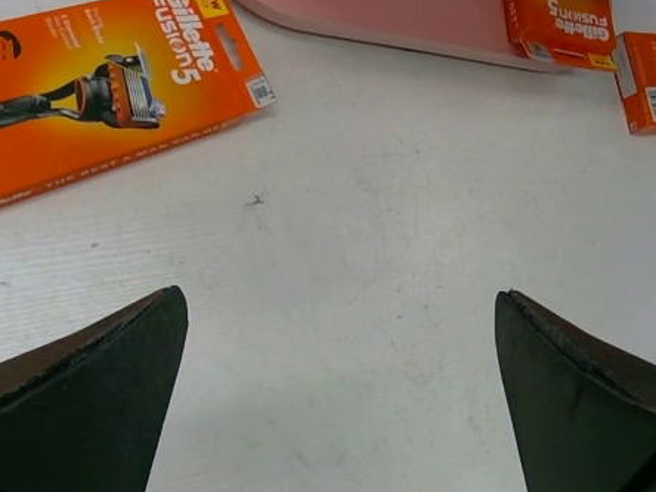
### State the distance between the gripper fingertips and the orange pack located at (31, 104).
~28.1 centimeters

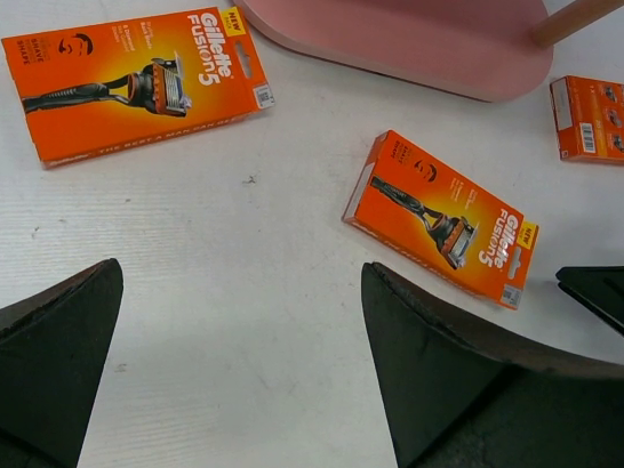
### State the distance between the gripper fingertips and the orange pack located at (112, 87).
~26.1 centimeters

